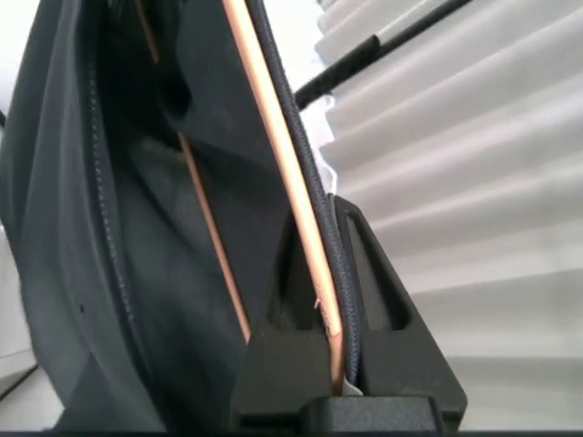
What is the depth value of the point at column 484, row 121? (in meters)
1.198 meters
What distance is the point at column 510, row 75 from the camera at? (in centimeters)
115.3 centimeters
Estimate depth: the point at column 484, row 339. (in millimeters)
1058 millimeters
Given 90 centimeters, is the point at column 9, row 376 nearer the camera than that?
Yes
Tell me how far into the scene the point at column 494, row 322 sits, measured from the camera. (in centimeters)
105.3 centimeters
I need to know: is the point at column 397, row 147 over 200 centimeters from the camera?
No
